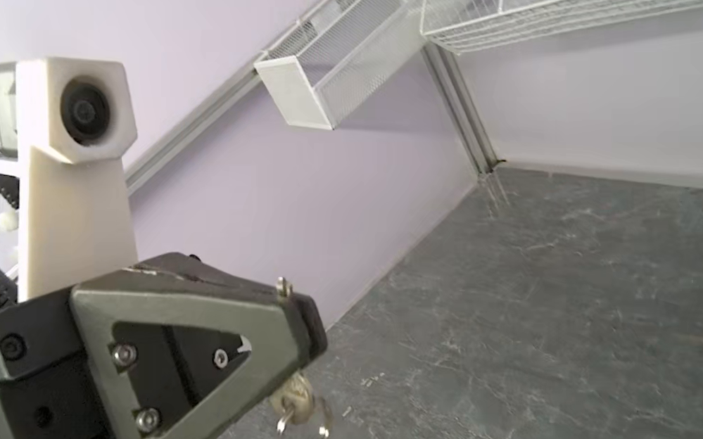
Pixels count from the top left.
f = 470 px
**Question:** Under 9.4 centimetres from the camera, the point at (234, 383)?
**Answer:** nope

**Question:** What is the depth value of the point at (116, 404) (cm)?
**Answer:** 13.6 centimetres

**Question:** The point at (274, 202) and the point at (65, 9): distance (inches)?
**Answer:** 15.3 inches

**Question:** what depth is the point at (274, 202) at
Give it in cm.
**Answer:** 78.2 centimetres

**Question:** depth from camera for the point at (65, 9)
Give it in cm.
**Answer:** 60.2 centimetres

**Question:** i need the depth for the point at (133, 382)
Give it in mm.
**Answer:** 134 millimetres

